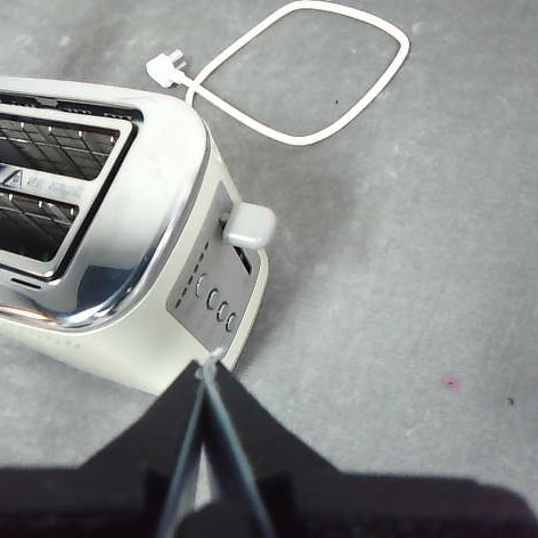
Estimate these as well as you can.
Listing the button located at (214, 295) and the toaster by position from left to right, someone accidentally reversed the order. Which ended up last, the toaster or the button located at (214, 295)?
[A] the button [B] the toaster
B
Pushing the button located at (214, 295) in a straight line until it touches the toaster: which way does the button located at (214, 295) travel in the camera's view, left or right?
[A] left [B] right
A
